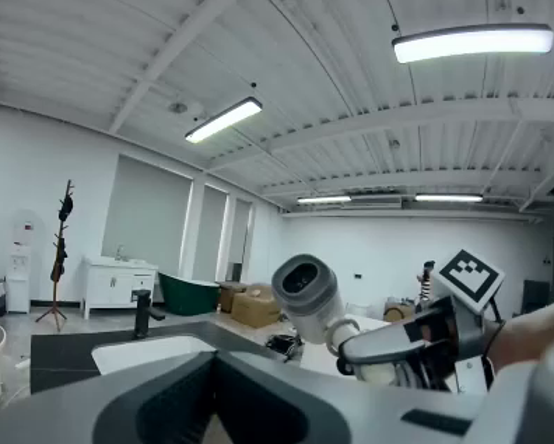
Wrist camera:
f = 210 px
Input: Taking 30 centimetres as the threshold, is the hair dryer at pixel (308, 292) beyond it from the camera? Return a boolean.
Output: False
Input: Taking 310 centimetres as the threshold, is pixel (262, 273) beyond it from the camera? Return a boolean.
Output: True
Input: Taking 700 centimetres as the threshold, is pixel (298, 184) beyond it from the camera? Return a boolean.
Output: False
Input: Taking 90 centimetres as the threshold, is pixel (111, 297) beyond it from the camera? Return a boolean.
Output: True
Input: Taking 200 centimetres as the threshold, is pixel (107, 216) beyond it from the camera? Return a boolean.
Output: True
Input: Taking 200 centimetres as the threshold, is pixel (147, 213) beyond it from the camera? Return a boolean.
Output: True
